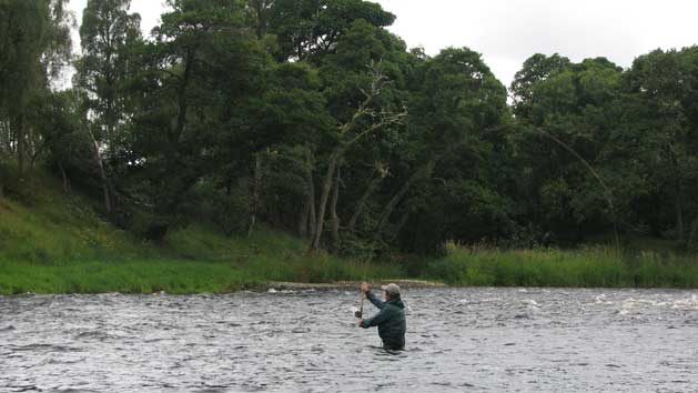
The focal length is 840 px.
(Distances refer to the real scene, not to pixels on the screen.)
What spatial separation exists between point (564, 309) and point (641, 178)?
3828 centimetres

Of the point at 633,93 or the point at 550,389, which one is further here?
the point at 633,93

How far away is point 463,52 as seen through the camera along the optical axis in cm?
6519

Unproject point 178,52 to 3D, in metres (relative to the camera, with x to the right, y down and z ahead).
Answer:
(-10.79, -9.07, 53.09)

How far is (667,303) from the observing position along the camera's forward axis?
112 feet

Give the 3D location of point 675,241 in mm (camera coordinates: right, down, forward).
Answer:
(25700, 3540, 66250)

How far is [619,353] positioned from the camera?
20547 mm

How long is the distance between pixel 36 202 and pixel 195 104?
1163 cm

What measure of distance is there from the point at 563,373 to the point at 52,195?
44.8 m

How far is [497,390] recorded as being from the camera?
15.8 meters

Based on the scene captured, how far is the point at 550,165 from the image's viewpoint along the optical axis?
7200 centimetres

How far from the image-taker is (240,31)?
53625 mm

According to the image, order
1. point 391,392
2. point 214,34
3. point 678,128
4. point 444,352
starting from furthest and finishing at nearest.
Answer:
point 678,128 > point 214,34 > point 444,352 > point 391,392

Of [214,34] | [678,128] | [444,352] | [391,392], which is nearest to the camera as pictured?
[391,392]

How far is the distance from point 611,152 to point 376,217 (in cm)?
1951

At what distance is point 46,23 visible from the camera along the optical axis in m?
47.3

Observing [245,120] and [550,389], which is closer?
[550,389]

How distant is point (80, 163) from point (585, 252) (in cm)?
3387

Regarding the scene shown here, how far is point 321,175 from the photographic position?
64.6 meters

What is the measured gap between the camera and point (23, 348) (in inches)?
782

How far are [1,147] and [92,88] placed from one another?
7478 millimetres

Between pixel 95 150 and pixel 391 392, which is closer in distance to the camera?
pixel 391 392

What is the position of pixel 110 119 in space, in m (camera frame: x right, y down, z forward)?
(-16.94, -5.48, 59.72)
